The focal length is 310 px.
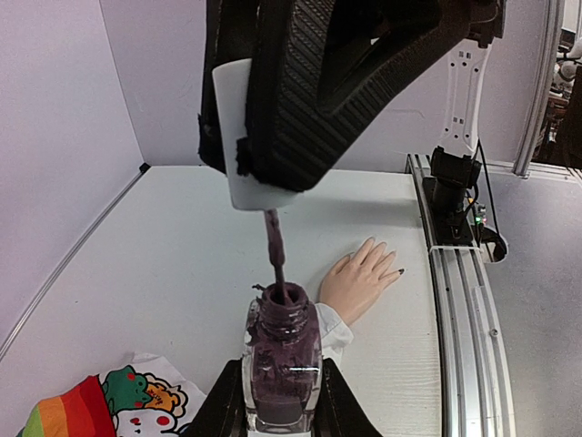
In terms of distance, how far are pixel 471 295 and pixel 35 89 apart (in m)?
0.884

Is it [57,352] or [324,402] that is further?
[57,352]

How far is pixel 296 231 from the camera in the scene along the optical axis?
0.566 m

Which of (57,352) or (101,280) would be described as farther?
(101,280)

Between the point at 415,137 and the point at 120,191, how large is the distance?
0.773 meters

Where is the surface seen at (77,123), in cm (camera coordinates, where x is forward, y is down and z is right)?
(60.0, -21.0, -48.4)

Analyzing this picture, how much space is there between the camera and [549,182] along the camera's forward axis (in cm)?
59.3

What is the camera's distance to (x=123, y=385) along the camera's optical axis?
0.287 metres

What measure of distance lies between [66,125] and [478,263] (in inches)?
34.42

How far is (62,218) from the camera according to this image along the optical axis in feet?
1.904

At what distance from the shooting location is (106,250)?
573 millimetres

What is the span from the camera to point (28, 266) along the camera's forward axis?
1.595ft

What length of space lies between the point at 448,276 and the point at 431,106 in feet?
1.282

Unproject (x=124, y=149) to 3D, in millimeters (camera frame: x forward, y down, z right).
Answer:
(779, -176, -445)

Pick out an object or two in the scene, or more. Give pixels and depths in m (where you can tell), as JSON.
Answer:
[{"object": "pale cap", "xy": [235, 137], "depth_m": 0.059}, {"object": "small clear bottle", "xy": [280, 350]}, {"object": "brush", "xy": [275, 250]}]

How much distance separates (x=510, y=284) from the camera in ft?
1.306

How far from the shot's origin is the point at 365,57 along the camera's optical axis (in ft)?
0.216

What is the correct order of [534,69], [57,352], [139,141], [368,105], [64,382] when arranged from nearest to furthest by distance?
1. [368,105]
2. [64,382]
3. [57,352]
4. [534,69]
5. [139,141]
